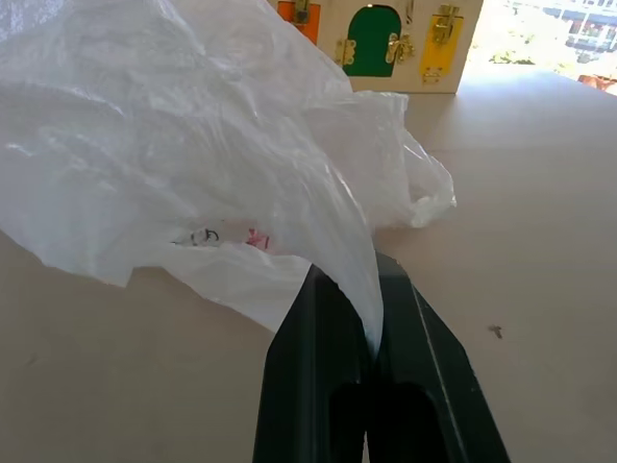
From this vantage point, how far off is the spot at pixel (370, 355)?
64 mm
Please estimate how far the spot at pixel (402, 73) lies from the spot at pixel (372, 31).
71 mm
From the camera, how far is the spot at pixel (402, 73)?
533 mm
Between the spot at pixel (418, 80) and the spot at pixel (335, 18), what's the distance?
147 mm
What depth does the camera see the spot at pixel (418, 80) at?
547 mm
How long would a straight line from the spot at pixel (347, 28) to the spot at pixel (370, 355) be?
488 mm
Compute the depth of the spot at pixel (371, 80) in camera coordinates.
524 mm
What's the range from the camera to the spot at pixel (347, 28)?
478 mm
